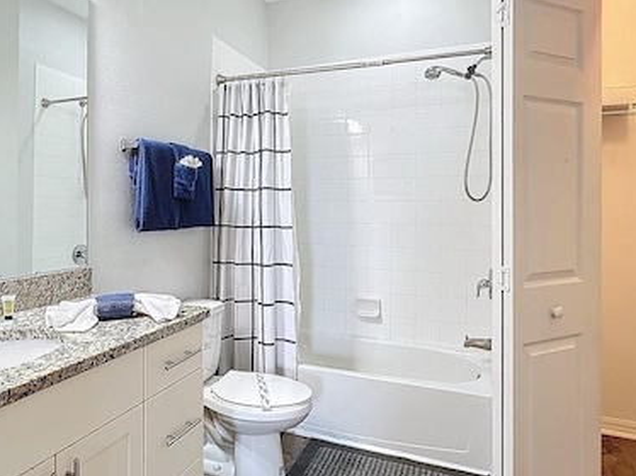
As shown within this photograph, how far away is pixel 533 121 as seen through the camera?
1608 mm

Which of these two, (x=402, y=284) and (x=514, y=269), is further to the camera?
(x=402, y=284)

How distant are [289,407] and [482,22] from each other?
2.35m

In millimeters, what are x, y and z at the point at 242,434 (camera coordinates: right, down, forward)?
(-338, 840, 2071)

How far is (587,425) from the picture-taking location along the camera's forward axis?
1796 millimetres

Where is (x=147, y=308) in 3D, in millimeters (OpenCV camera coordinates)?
(-551, 223, 1481)

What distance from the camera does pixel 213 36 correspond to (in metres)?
2.55

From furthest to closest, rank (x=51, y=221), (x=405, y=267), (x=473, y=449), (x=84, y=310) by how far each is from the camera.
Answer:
1. (x=405, y=267)
2. (x=473, y=449)
3. (x=51, y=221)
4. (x=84, y=310)

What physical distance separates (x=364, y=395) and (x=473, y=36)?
2.09m

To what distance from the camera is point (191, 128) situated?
2396 millimetres

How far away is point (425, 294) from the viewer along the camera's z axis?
300cm

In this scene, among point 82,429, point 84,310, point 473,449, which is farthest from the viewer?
point 473,449

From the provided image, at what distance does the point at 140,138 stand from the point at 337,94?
1.53 metres

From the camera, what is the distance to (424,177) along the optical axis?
2.98 meters

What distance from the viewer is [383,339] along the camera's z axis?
3.09 metres

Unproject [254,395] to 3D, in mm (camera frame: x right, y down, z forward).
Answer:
(-293, 686, 2114)

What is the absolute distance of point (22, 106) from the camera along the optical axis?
1.50 meters

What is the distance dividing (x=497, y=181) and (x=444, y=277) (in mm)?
1422

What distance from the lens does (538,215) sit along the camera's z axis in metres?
1.63

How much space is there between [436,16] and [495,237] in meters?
1.81

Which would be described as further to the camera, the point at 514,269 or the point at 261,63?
the point at 261,63

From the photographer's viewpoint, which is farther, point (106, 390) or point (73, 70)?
point (73, 70)

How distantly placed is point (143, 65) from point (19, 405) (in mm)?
1581
